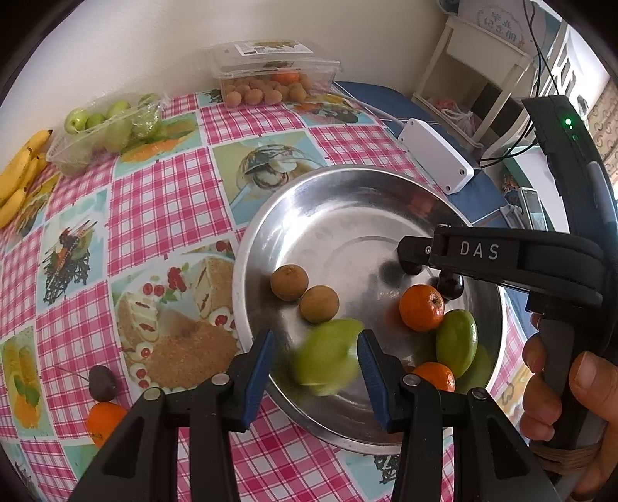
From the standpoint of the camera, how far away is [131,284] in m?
0.15

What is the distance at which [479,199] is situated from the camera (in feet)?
0.96

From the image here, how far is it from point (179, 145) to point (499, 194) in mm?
514

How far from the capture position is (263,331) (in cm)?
11.6

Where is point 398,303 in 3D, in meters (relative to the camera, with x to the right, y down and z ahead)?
(0.072, 0.027, 0.190)

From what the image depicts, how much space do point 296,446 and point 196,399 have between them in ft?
0.34

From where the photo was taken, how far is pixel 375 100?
365mm

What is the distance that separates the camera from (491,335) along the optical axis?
0.17 m

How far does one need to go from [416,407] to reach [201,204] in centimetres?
21.9

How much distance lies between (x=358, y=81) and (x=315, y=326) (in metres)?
0.54

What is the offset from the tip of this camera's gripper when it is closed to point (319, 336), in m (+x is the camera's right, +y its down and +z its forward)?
(0.004, 0.006, 0.015)

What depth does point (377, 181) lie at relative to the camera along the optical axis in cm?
21.2

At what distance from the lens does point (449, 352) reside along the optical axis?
0.504 ft

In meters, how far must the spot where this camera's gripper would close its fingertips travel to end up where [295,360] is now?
0.03

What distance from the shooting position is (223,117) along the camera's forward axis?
26.1cm

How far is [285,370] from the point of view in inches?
5.43

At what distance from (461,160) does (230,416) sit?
1.107 feet

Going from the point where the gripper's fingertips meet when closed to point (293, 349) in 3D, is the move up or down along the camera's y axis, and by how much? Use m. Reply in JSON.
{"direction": "down", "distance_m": 0.018}

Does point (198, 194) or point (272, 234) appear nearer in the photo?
point (272, 234)

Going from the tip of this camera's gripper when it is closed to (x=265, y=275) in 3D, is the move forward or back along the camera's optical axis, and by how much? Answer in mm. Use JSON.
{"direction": "forward", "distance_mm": 33}

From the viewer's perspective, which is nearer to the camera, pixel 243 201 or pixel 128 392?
pixel 128 392

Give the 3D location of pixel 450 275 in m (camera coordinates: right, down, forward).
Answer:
(0.122, 0.004, 0.188)

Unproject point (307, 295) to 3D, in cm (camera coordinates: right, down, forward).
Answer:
(-0.4, 1.6, 16.0)

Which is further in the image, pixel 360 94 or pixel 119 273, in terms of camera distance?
pixel 360 94

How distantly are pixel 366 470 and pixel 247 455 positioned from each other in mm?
88

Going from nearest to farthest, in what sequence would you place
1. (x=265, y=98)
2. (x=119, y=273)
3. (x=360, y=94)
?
(x=119, y=273), (x=265, y=98), (x=360, y=94)

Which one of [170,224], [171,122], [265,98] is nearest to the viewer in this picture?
[170,224]
